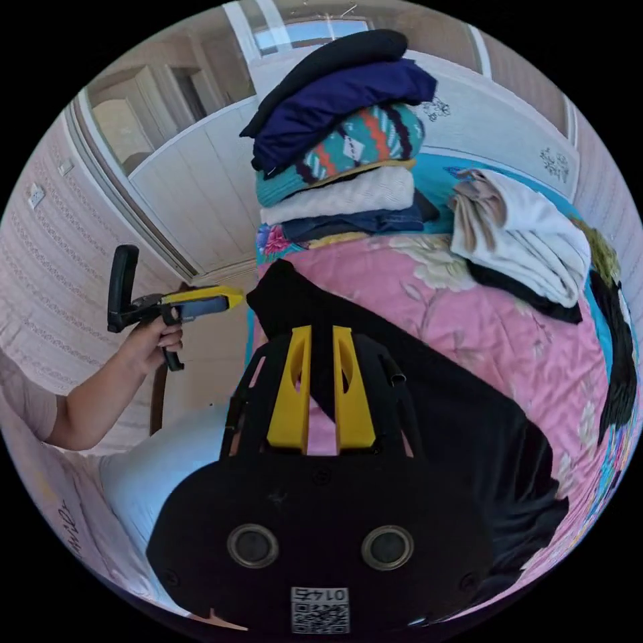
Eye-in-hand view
[INFO] farther item, the spot at column 215, row 364 vs the spot at column 358, row 207: the spot at column 215, row 364
[INFO] shallower of the spot at column 461, row 351 and the spot at column 461, row 278: the spot at column 461, row 351
[INFO] the spot at column 381, row 389 depth (from camera): 76 mm
[INFO] the spot at column 364, row 306 camera range: 284 mm
[INFO] the spot at column 215, row 364 to the spot at column 381, row 389 straight line: 1257 mm
[INFO] camera depth of the spot at column 441, row 295: 273 mm
